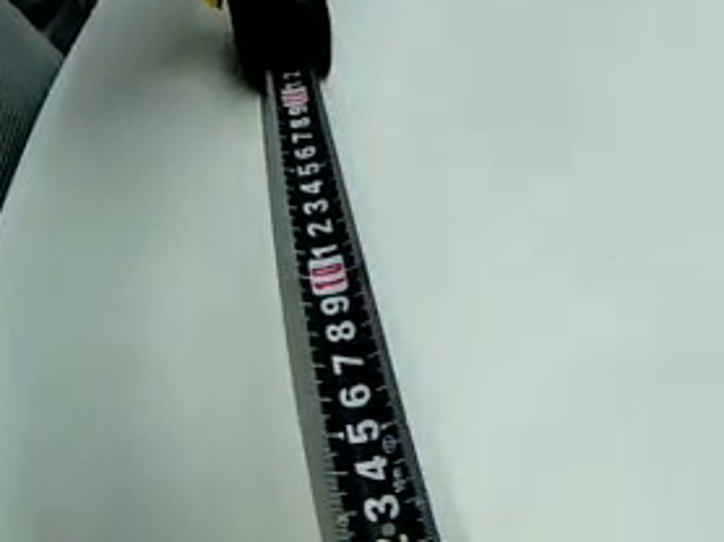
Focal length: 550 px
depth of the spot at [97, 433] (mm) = 157
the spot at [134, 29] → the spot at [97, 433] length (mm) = 289
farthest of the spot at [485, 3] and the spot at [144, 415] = spot at [485, 3]
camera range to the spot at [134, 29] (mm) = 332
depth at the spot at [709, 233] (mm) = 179
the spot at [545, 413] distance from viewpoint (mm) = 147
